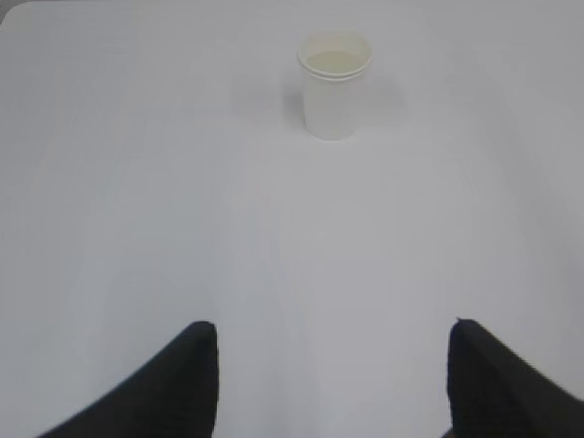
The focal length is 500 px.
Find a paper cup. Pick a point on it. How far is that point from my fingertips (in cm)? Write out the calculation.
Where the fingertips would meet: at (333, 358), depth ≈ 12.0 cm
Paper cup: at (335, 58), depth ≈ 49.8 cm
Forward = object depth − fingertip depth = 49.8 − 12.0 = 37.8 cm
Right of the fingertips ≈ 0.8 cm
Down from the fingertips ≈ -19.9 cm
Total distance = √(forward² + right² + down²) = √(37.8² + 0.8² + (-19.9)²) = 42.7 cm
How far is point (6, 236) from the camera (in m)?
0.41
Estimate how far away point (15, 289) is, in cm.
38.2
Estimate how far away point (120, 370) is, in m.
0.35
